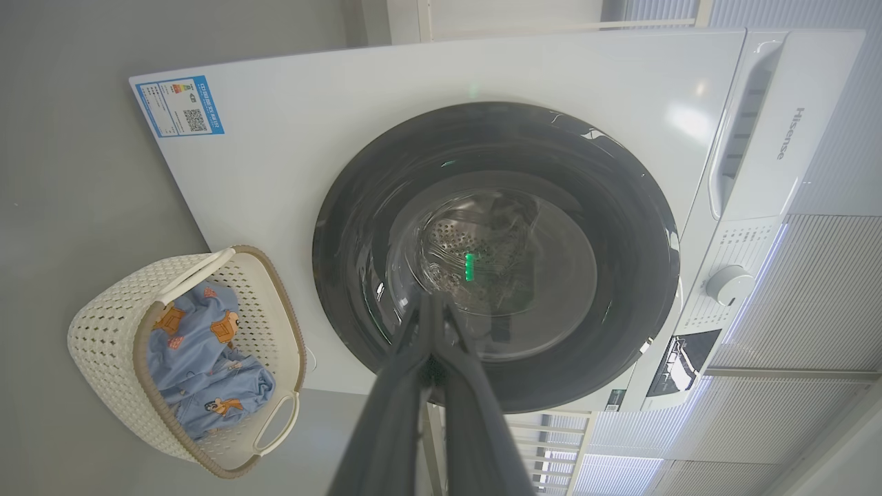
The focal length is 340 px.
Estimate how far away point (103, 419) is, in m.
0.37
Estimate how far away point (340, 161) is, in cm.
40.3
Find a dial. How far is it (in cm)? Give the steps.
Location: (729, 284)
Opposite edges: (716, 300), (745, 269)
Apparent span = √((745 − 716)² + (300 − 269)²) = 42 px
True span ≈ 5.1 cm
Distance from the camera = focal length × true span ÷ apparent span = 340 × 5.1 ÷ 42 = 41.3 cm
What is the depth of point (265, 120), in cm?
38.6
